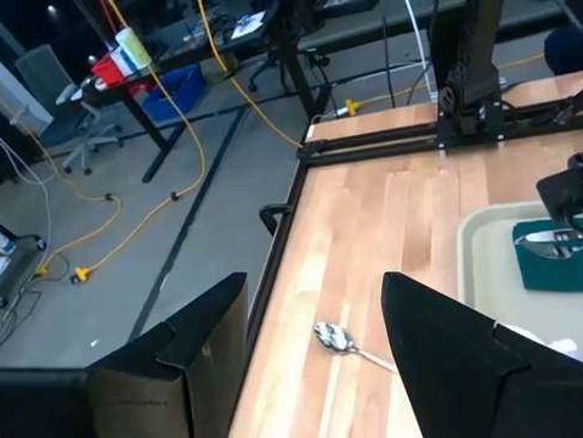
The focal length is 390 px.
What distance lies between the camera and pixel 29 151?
4249 mm

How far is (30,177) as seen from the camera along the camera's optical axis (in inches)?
163.86

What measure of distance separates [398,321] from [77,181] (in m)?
4.116

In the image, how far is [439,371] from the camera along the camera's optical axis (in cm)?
7.6

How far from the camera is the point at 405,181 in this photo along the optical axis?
2.724 feet

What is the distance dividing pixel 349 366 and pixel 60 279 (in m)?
2.666

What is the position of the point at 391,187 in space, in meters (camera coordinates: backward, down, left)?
(-0.832, -0.064, -0.207)

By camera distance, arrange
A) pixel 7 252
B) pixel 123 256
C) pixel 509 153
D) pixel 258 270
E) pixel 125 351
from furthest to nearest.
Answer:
pixel 7 252
pixel 123 256
pixel 258 270
pixel 509 153
pixel 125 351

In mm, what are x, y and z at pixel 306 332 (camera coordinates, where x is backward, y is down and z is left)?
(-680, 196, -25)

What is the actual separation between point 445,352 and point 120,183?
3.547m

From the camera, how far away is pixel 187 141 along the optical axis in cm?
331.4

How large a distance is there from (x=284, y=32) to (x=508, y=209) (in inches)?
75.54

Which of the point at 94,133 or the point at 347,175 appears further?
the point at 94,133

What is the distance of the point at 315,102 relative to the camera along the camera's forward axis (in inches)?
105.34

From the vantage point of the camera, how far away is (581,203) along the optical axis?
0.477 m

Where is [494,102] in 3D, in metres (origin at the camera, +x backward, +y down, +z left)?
(-0.782, -0.225, -0.394)

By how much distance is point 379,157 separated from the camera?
2.982 ft

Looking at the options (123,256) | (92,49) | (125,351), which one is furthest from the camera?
(92,49)

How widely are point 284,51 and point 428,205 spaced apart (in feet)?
6.031

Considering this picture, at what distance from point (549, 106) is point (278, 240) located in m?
0.591

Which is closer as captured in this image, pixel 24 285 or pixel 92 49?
pixel 24 285

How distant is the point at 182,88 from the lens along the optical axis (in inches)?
139.40

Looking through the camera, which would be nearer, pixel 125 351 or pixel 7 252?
pixel 125 351
